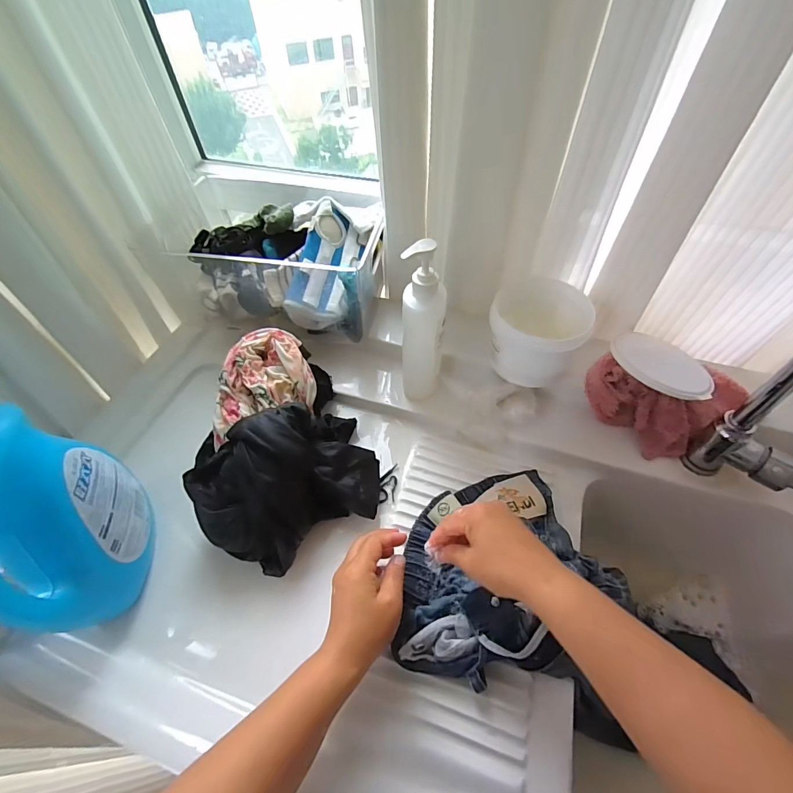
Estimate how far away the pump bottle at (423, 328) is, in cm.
52.7
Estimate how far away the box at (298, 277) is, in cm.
64.6
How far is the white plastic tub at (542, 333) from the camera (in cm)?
57.3
